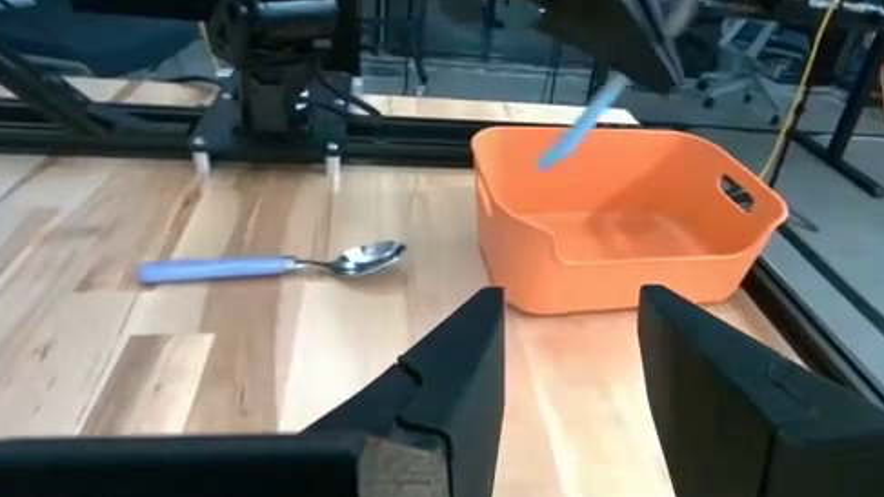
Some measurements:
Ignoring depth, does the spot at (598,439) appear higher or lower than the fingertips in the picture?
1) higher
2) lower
2

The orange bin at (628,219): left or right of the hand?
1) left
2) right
2

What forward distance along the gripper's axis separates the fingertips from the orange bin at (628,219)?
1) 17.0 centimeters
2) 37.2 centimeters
2

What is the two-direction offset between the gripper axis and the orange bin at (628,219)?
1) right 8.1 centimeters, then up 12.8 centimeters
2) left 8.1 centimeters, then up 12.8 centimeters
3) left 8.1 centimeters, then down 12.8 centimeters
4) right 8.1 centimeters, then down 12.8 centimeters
4

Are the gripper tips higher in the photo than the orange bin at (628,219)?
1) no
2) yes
1

